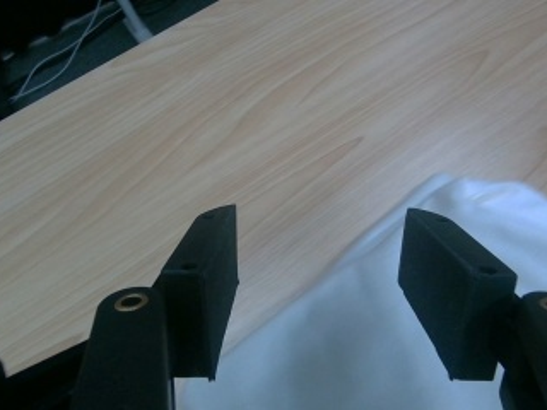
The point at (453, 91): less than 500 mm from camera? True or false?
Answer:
true
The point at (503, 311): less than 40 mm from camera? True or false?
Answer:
false
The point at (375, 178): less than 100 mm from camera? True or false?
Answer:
false
